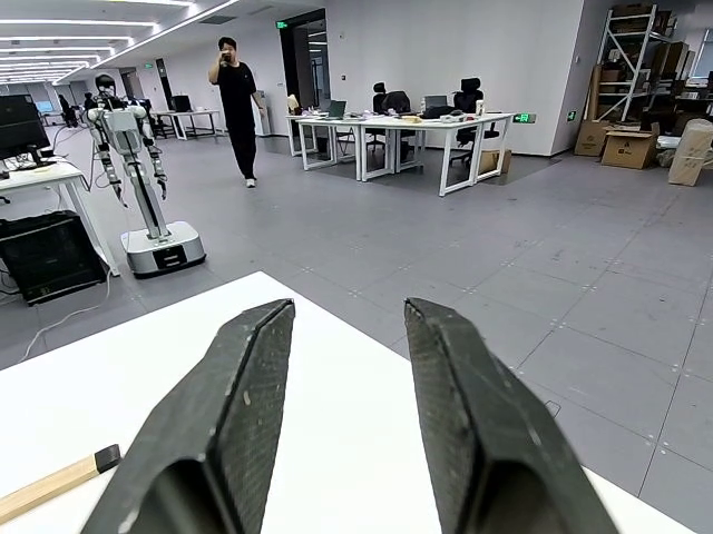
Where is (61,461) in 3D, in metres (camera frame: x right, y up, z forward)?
(-0.337, -0.201, 0.390)

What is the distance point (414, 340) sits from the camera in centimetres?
8.8

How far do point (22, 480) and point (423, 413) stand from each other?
51.7 cm

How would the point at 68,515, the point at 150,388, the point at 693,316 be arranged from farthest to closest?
the point at 693,316
the point at 150,388
the point at 68,515

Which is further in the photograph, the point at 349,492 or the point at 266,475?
the point at 349,492

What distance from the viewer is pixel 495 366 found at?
0.06 meters

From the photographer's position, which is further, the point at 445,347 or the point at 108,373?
the point at 108,373

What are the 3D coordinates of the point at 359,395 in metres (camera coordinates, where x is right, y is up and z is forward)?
(0.010, -0.143, 0.452)

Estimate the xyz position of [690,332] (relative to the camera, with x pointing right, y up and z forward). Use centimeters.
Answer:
(166.1, -21.4, 164.9)

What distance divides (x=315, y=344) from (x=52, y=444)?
0.35m

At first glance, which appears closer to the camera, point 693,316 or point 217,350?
point 217,350

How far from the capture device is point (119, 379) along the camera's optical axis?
502 mm

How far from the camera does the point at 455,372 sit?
6.3cm

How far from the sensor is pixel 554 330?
1709 millimetres

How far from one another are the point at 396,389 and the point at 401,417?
0.04m

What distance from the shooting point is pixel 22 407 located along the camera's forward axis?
46.2 centimetres

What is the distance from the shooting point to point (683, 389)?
53.64 inches

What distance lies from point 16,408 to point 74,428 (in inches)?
4.51

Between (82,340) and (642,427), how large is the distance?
171.0 centimetres

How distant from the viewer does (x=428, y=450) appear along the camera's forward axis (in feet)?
0.25

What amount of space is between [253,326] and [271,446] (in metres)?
0.03

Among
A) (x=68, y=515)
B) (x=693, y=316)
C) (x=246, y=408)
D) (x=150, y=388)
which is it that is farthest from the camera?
(x=693, y=316)

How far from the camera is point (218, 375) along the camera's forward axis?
0.06m
